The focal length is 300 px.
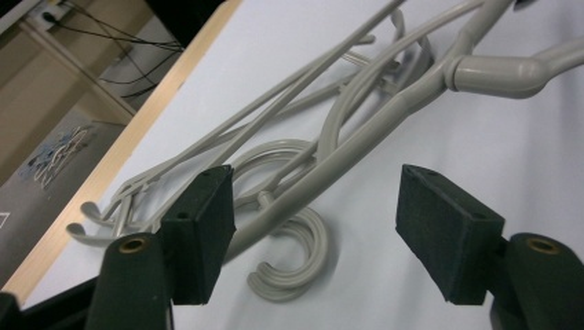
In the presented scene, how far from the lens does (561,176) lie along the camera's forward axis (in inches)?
7.92

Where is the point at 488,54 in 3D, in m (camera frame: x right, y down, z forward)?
(0.186, -0.103, 0.277)

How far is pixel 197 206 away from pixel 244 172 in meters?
0.219

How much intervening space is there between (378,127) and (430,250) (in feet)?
0.168

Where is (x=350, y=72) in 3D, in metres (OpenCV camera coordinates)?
(0.066, -0.102, 0.328)

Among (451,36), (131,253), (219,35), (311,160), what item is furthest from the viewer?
(219,35)

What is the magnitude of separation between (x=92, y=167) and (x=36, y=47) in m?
0.633

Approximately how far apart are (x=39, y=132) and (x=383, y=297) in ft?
5.251

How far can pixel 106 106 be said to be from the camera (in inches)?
61.44

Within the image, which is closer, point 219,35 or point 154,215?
point 154,215

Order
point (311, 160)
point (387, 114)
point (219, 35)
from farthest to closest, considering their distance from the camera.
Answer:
point (219, 35) > point (311, 160) > point (387, 114)

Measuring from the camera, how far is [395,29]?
335mm

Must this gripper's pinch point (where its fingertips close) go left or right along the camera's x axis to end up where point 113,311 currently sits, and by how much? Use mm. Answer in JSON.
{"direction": "left", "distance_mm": 40}

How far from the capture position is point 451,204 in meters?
0.076

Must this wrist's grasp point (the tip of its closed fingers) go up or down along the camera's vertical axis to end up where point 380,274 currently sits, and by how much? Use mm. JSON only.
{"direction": "down", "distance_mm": 71}

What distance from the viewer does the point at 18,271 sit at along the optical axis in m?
0.381

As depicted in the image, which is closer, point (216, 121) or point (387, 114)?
point (387, 114)

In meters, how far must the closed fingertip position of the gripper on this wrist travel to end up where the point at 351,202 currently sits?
0.142

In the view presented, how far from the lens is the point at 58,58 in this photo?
1274 mm

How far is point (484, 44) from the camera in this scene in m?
0.285

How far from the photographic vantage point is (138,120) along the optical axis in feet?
1.563

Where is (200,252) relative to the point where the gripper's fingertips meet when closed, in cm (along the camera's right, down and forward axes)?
(-3.2, 1.5, -4.1)

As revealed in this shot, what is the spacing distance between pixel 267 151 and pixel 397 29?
0.195 meters

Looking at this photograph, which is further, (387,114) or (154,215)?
(154,215)

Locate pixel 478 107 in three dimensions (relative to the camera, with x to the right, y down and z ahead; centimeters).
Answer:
(16.0, -4.8, 25.1)

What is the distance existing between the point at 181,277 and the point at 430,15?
14.60 inches

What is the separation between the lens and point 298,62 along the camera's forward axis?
37.3 cm
